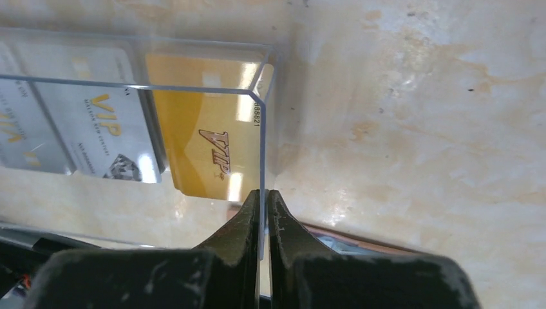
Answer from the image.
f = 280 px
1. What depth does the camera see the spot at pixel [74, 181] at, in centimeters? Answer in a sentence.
Measured from the camera, the spot at pixel [74, 181] is 23.3 cm away.
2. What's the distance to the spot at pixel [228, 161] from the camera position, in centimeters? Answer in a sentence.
The z-distance from the camera to the spot at pixel [228, 161] is 15.2 cm.
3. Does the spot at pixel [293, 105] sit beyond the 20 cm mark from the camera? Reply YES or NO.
NO
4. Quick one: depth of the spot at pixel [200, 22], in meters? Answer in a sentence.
In camera coordinates, the spot at pixel [200, 22] has a depth of 0.140 m.
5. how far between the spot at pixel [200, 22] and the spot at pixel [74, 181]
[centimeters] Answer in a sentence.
Measured point to point, the spot at pixel [200, 22] and the spot at pixel [74, 181] are 18.4 cm apart.
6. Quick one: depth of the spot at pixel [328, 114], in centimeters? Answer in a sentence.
From where the picture was taken, the spot at pixel [328, 114] is about 15.6 cm away.
